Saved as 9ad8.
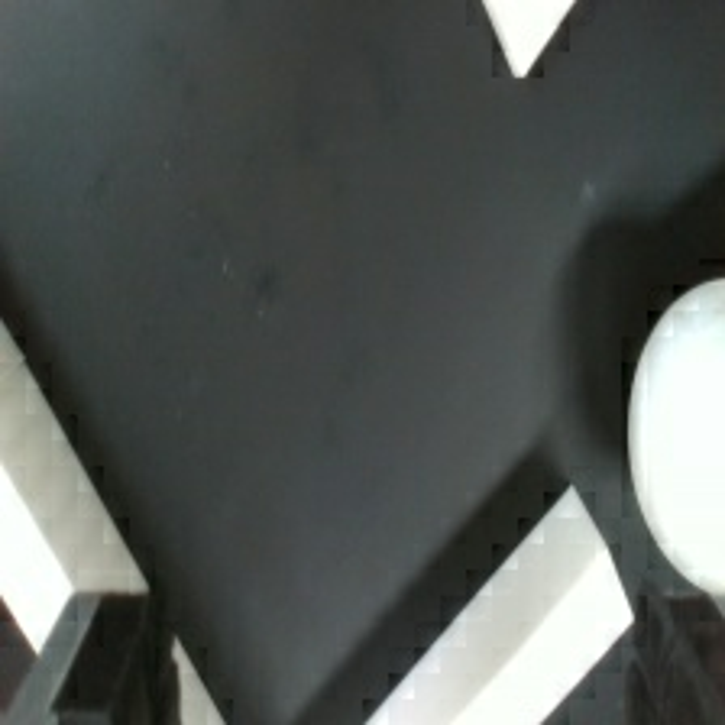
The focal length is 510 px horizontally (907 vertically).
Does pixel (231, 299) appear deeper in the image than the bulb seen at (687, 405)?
yes
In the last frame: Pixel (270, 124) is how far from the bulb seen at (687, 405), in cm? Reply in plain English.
The distance is about 14.8cm.
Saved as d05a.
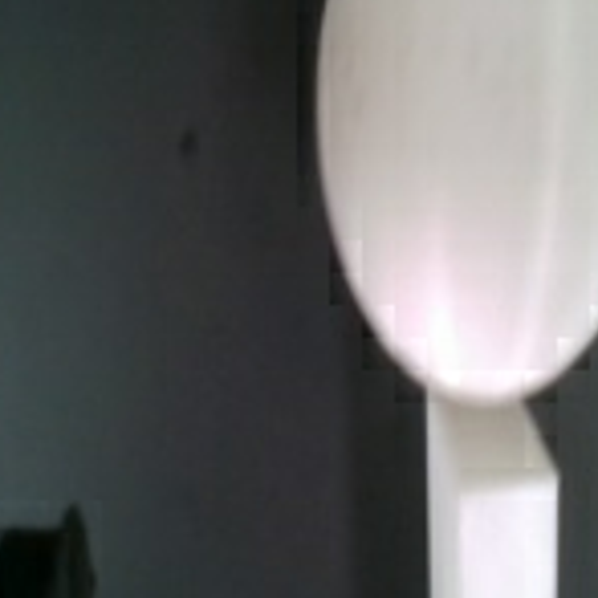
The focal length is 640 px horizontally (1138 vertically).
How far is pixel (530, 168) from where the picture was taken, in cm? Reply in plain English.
It's 9.8cm away.
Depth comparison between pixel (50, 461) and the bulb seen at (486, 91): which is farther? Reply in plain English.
Pixel (50, 461).
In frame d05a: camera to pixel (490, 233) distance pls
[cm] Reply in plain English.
About 10.3cm from the camera.
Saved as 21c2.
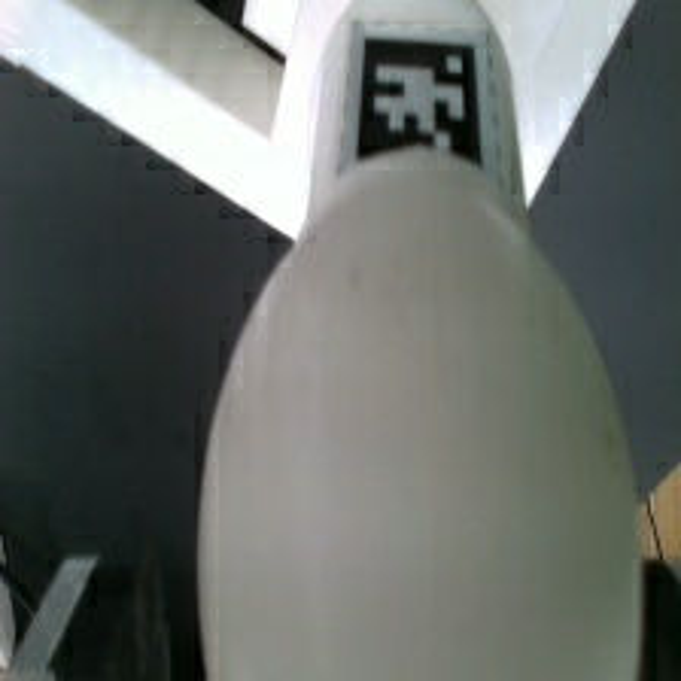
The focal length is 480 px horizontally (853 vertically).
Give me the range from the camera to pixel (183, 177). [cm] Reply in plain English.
21.3cm.
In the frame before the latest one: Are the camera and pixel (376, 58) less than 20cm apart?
yes
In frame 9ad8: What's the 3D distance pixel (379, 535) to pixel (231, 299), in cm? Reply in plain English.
Around 8.0cm, point to point.
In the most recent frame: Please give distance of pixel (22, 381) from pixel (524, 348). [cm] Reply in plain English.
The distance is about 30.4cm.
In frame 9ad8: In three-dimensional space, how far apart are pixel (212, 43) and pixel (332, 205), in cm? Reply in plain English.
I'd say 5.1cm.
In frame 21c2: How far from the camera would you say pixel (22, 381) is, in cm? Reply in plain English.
Approximately 27.8cm.
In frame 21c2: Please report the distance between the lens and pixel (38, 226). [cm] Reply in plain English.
About 22.9cm from the camera.
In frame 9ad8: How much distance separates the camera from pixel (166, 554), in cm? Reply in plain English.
Its depth is about 20.6cm.
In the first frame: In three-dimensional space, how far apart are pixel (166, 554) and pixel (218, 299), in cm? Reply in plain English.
I get 6.4cm.
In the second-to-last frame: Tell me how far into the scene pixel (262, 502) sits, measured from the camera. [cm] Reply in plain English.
16.6cm from the camera.
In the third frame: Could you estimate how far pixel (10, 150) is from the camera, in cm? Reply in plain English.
Its depth is about 21.2cm.
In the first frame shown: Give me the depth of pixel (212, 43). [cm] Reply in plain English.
The camera is 17.6cm from pixel (212, 43).
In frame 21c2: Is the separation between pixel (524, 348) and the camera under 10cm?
yes
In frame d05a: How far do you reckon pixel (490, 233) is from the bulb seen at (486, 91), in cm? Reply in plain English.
About 1.4cm.
